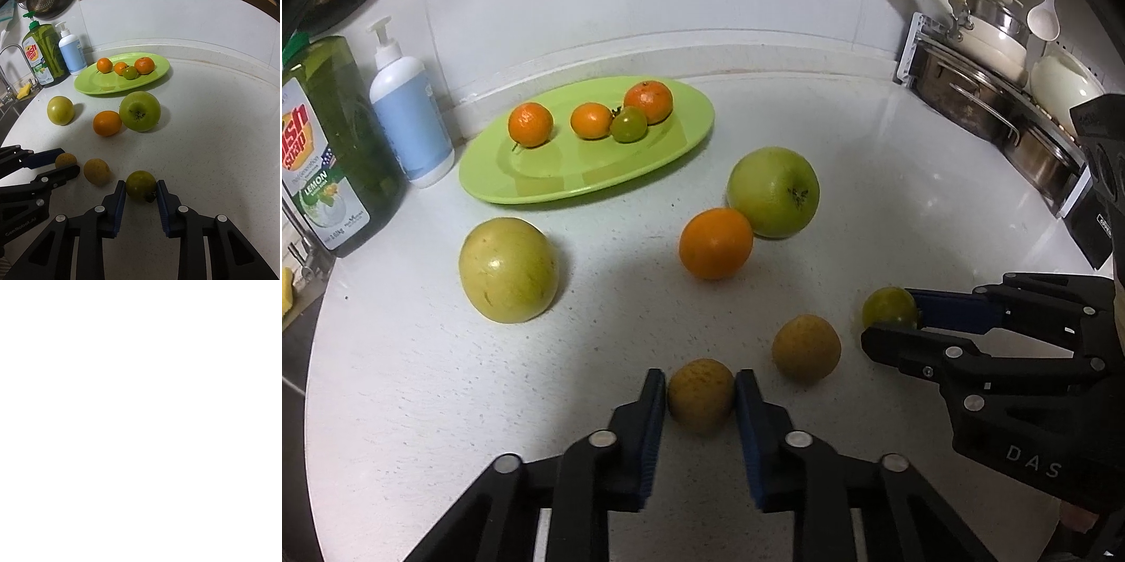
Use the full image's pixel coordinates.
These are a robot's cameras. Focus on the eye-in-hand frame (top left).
- the pump bottle at (72, 53) camera depth: 0.280 m
- deeper of the spot at pixel (64, 105) and the spot at pixel (207, 140): The spot at pixel (64, 105)
- the spot at pixel (108, 238) or the spot at pixel (135, 236) in front: The spot at pixel (108, 238)
